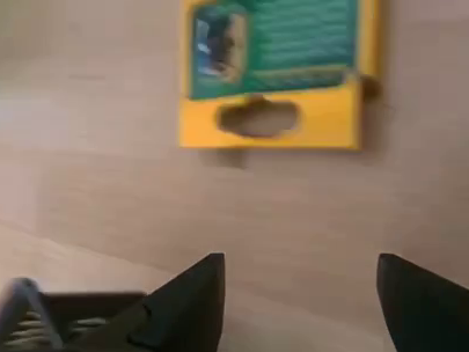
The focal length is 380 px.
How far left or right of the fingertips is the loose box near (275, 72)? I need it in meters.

Lining my fingers up with the loose box near (275, 72) takes a sideways move of 0.009m to the left.

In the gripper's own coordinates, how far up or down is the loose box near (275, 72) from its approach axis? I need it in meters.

In the end effector frame, the vertical misalignment between the approach axis and the loose box near (275, 72) is 0.053m up.

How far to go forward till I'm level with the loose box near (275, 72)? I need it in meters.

The approach depth from the fingertips to the loose box near (275, 72) is about 0.030m.

